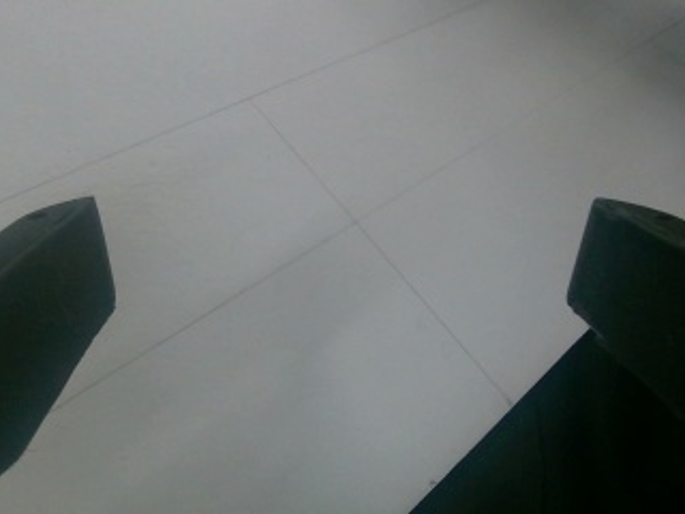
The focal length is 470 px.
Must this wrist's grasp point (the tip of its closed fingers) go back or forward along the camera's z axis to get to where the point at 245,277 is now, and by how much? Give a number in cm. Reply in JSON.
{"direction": "forward", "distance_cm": 9.5}

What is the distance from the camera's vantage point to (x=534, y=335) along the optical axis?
224 mm

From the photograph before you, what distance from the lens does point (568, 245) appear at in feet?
0.83

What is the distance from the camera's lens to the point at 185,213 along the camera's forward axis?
0.689ft

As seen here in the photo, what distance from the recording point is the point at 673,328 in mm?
66

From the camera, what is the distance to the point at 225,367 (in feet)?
0.60

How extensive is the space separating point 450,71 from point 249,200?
16.3 centimetres

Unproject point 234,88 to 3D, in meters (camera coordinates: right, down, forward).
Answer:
(-0.060, -0.092, 0.251)

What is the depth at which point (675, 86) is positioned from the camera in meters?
0.34

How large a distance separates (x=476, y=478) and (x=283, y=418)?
80 millimetres

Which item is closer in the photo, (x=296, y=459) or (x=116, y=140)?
(x=296, y=459)

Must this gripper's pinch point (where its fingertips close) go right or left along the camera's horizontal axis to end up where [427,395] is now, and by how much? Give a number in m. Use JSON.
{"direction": "right", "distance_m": 0.038}

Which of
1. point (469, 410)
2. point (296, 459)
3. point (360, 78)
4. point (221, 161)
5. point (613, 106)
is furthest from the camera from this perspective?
point (613, 106)

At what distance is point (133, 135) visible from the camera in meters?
0.22

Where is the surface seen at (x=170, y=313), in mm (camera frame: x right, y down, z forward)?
(-71, 23, 187)

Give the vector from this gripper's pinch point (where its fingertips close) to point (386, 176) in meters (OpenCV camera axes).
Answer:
(0.025, -0.038, 0.139)

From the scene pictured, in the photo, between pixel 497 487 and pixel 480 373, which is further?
pixel 480 373

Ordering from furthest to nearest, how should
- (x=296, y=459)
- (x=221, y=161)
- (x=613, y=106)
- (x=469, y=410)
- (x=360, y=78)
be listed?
(x=613, y=106) > (x=360, y=78) > (x=221, y=161) > (x=469, y=410) > (x=296, y=459)

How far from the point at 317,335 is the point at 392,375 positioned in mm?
36

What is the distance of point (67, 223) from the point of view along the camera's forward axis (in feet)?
0.23

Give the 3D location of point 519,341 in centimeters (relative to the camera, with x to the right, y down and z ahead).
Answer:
(8.1, 3.9, 22.1)

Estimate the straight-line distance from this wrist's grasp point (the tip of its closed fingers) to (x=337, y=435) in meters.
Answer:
0.10

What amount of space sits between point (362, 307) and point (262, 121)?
0.373 ft

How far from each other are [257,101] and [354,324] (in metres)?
0.13

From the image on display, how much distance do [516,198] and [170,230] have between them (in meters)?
0.18

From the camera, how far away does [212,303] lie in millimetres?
194

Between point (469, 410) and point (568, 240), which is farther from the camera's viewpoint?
point (568, 240)
